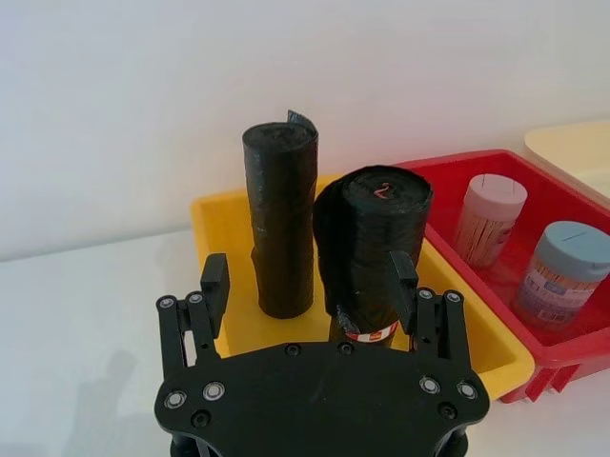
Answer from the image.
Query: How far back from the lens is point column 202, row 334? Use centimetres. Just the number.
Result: 13.7
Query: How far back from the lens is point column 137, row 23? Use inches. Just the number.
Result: 12.6
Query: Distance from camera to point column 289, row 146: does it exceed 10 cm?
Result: Yep
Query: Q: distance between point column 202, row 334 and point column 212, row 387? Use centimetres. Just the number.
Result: 3.8
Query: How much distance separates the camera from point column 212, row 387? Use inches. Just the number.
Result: 4.0
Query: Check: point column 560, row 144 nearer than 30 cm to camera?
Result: Nope
